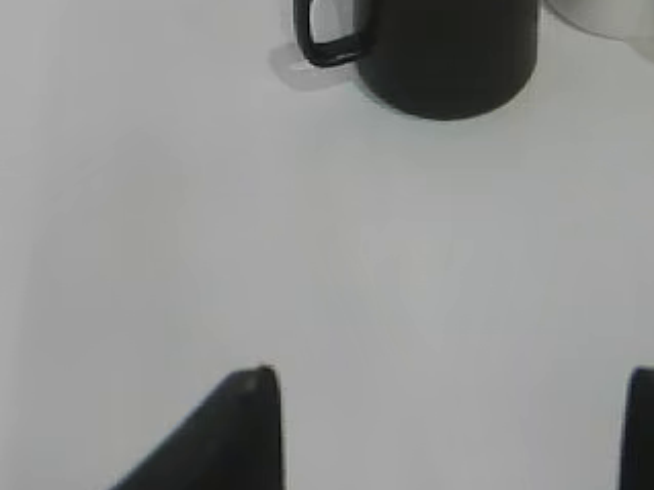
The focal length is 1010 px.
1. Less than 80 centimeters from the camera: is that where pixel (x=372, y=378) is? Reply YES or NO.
YES.
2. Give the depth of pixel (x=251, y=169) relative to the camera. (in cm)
Approx. 45.7 centimeters.
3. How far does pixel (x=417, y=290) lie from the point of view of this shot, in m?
Approx. 0.411 meters.
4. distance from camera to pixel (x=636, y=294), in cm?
Approx. 40.1 centimeters.
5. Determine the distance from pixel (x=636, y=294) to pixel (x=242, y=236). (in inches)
Approx. 6.5 inches.
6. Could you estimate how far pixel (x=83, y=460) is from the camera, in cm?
Approx. 37.8 centimeters.
